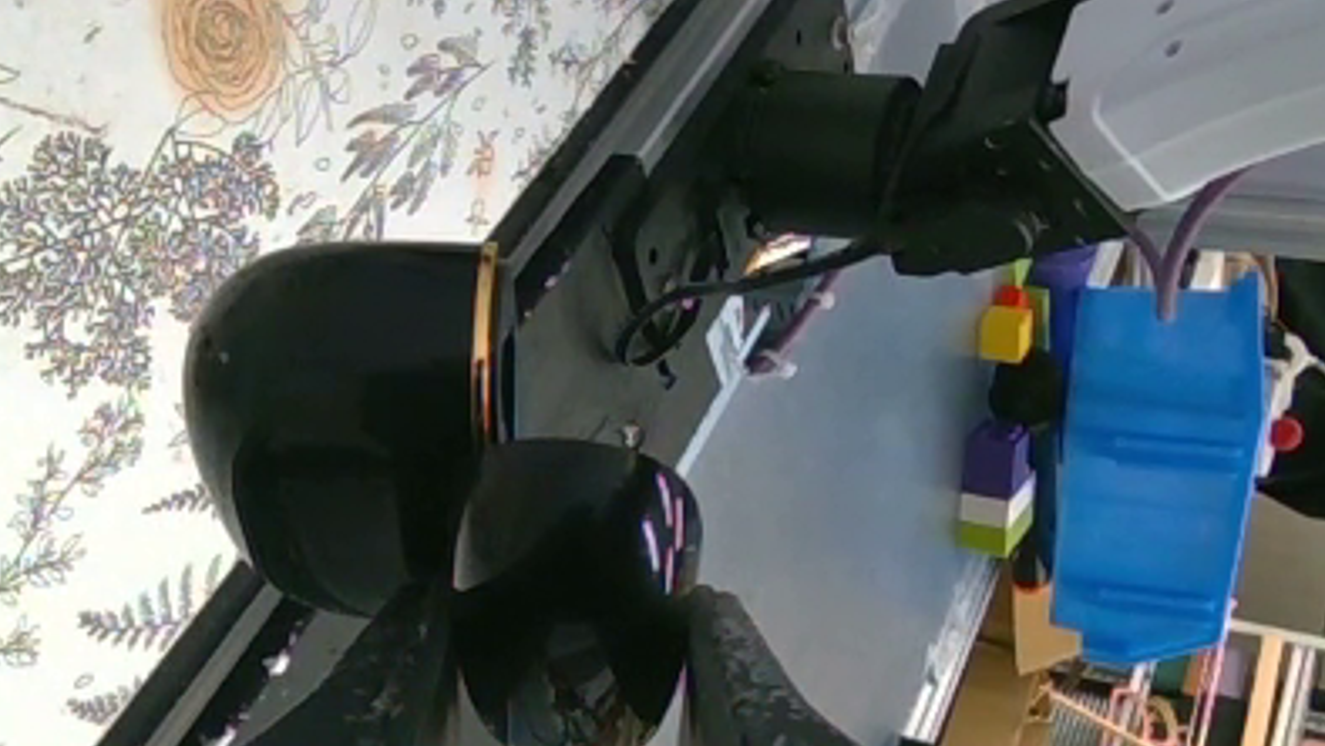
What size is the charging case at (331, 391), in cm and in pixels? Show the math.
Real span ≈ 4.0 cm
Opposite edges: (321, 609), (339, 243)
Span in the image = √((339 - 321)² + (609 - 243)²) = 366 px
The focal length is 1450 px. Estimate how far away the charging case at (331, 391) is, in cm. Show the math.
Distance from the camera = focal length · real span / span in the image = 1450 · 4.0 / 366 = 15.8 cm
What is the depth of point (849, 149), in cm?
52.4
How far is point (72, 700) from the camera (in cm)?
32.4
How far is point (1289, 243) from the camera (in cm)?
83.3
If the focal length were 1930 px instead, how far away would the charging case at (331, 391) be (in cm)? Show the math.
Distance from the camera = focal length · real span / span in the image = 1930 · 4.0 / 366 = 21.1 cm
